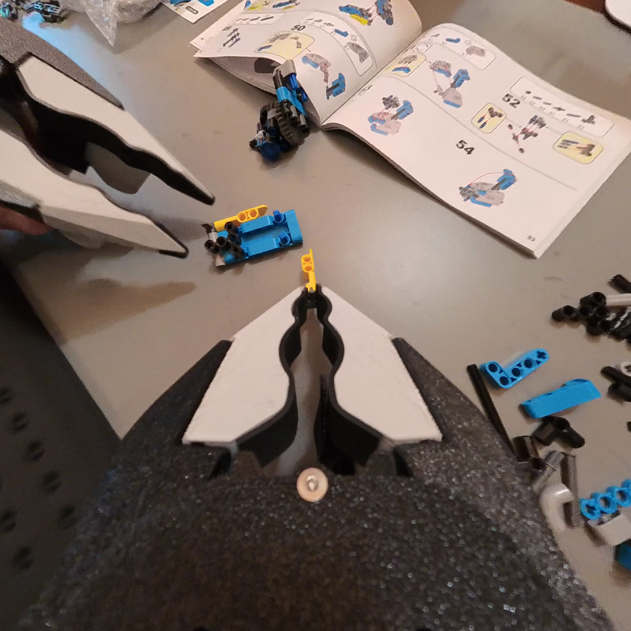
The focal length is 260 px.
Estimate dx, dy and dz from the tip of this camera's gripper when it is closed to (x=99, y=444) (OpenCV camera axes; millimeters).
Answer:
(-125, 90, 2)

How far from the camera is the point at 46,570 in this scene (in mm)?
126

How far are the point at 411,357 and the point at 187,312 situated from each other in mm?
155

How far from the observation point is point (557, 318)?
0.150 m

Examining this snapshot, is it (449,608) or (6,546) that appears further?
(6,546)

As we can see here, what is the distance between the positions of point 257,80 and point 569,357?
1.018 ft

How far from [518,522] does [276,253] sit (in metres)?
0.174

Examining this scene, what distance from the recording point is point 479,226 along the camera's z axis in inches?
6.89

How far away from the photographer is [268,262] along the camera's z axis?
0.614 ft

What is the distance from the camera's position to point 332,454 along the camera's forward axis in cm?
14.7

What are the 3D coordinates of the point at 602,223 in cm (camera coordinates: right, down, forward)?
(17.8, -5.7, 16.4)

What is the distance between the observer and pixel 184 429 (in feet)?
0.216

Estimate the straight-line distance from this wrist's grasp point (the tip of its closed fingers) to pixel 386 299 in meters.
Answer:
0.049

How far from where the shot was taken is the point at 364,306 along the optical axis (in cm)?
16.9

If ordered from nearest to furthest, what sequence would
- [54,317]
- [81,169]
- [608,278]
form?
[608,278] < [81,169] < [54,317]

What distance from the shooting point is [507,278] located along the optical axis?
0.163m

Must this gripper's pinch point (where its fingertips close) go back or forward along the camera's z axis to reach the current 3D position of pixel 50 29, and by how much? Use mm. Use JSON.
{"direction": "forward", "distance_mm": 156}

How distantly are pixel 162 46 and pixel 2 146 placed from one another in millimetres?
254

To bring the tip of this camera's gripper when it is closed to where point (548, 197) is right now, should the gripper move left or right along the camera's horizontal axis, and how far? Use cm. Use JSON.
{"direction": "right", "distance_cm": 15.2}

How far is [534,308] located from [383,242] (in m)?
0.097

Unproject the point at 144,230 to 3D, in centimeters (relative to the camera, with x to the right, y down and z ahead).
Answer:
(-9.6, -4.8, 14.9)

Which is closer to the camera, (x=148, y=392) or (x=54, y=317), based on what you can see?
(x=148, y=392)

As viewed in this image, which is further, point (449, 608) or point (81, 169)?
point (81, 169)

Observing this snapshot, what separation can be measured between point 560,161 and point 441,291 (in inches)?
4.88

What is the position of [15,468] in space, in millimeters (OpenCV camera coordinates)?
(-162, 83, 143)

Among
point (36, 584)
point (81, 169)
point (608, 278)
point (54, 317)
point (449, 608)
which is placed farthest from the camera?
point (54, 317)

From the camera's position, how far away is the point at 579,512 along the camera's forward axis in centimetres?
12.3
